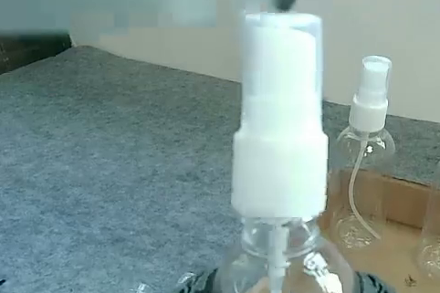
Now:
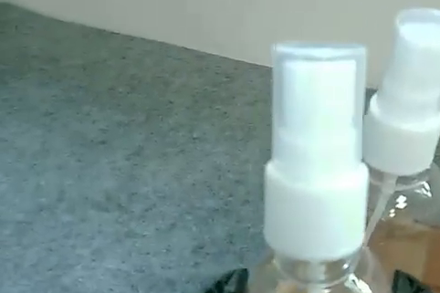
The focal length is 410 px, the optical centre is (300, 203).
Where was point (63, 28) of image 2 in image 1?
[135, 65]
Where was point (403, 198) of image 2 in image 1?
[371, 147]
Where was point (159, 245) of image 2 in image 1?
[223, 200]
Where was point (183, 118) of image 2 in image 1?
[231, 126]
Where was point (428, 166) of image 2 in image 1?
[382, 128]
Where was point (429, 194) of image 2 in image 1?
[384, 147]
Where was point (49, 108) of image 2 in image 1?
[136, 119]
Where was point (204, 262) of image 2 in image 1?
hidden
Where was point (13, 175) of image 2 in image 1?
[119, 160]
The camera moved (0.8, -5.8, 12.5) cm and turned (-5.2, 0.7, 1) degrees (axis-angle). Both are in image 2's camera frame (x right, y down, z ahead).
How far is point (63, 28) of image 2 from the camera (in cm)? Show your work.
In image 1: (135, 65)
Lens distortion: small
With the camera's turn undone = (135, 65) rotated by (5.2, -0.7, -1) degrees = (120, 24)
Disparity in x = 120 − 63 = 57 px
Pixels from centre = 120 − 300 = -180 px
Depth = (focal length × move right − pixels from centre × move ahead) / disparity = (410 × 0.8 − (-180) × 12.5) / 57 = (328 − (-2250)) / 57 = 2578 / 57 = 45.2 cm
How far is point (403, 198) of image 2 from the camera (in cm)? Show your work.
In image 1: (371, 147)
Lens distortion: small
With the camera's turn undone = (371, 147) rotated by (5.2, -0.7, -1) degrees = (366, 107)
Disparity in y = 107 − 198 = -91 px
Pixels from centre = 107 − 203 = -96 px
Depth = (focal length × move down − pixels from centre × move ahead) / disparity = (410 × (-5.8) − (-96) × 12.5) / (-91) = (-2378 − (-1200)) / (-91) = -1178 / (-91) = 12.9 cm
